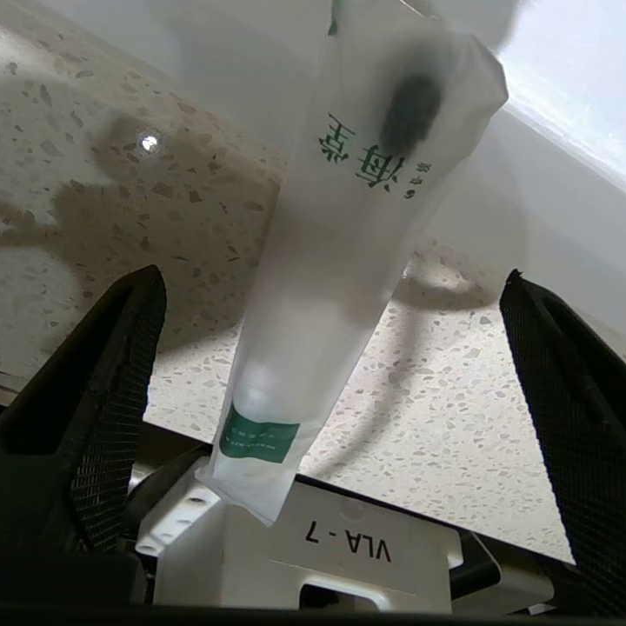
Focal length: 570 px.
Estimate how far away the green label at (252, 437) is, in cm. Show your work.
Real size ~ 2.5 cm
Endpoints: (223, 428), (288, 448)
Size in pixels = sqrt((288 - 223)**2 + (448 - 428)**2) = 68 px
Depth = focal length * real size / size in pixels = 570 * 2.5 / 68 = 21.0 cm
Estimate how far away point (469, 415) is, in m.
0.21
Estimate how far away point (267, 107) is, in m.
0.14
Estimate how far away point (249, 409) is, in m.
0.19
